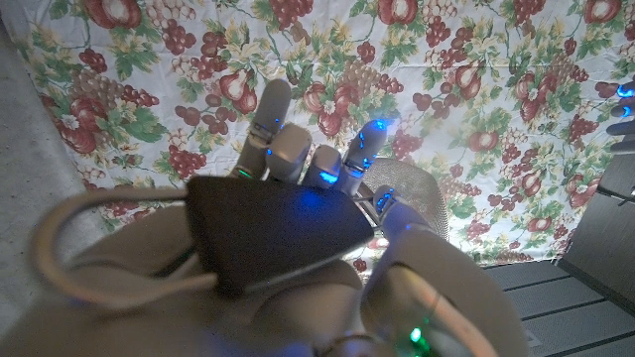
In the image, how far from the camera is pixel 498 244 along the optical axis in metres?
0.81

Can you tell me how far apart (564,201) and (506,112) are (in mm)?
427

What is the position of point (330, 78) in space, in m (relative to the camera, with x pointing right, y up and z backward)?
(0.023, 0.240, -0.535)

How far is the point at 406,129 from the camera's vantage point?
607 mm

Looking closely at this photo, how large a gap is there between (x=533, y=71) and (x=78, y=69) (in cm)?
109.6

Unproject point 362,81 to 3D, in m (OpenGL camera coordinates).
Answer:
(0.101, 0.239, -0.547)

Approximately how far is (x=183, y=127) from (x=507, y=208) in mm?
1007

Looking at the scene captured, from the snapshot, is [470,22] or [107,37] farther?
[470,22]

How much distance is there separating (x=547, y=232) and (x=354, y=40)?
0.94 meters

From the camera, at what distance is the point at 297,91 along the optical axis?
21.10 inches

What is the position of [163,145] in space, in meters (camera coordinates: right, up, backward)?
(-0.388, 0.093, -0.543)

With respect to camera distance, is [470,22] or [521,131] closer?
[470,22]

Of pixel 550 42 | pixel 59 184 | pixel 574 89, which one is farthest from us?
pixel 574 89

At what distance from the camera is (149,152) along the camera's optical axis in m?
0.55

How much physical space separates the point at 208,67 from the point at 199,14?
9.1 centimetres

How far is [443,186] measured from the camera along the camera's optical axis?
68.9cm

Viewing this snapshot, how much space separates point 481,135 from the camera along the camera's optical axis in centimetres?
64.3

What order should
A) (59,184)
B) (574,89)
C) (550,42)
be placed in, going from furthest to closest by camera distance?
1. (574,89)
2. (550,42)
3. (59,184)

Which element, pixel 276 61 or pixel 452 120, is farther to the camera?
pixel 452 120

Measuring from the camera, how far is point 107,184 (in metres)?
0.56

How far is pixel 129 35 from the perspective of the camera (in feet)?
1.48

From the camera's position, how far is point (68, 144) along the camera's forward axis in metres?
0.52

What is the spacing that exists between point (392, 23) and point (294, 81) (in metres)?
0.26
